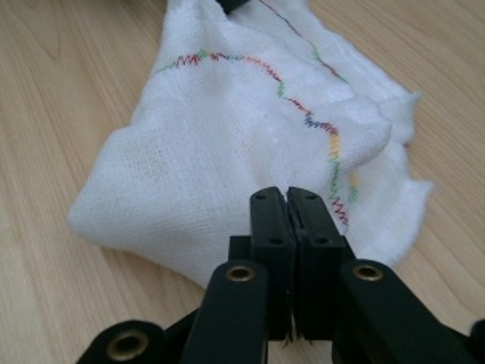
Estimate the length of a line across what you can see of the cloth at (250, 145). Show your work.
Actual span: about 13.1 cm
Edge pixels: (142, 94), (418, 225)
Apparent span = sqrt((418 - 142)^2 + (225 - 94)^2) = 306 px
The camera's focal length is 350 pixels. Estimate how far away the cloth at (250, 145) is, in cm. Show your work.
Depth = focal length * actual span / apparent span = 350 * 13.1 / 306 = 15.0 cm
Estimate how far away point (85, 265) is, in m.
0.13
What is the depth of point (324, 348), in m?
0.13
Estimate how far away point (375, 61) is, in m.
0.22
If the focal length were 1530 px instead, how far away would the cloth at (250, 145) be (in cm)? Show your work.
Depth = focal length * actual span / apparent span = 1530 * 13.1 / 306 = 65.5 cm
